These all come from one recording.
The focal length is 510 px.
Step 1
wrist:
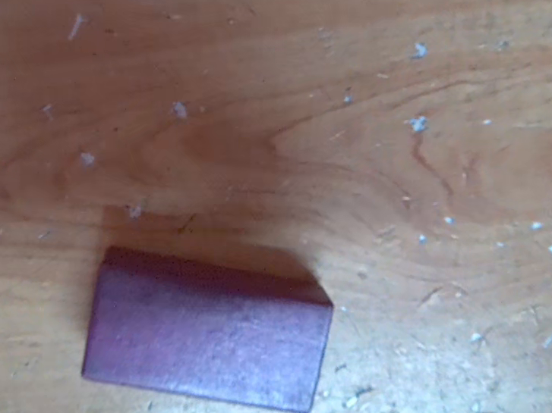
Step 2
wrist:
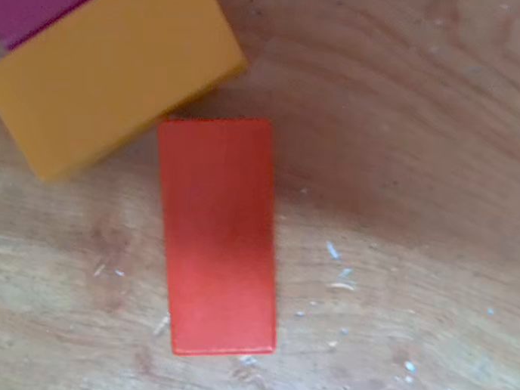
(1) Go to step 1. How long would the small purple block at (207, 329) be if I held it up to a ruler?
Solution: About 59 mm.
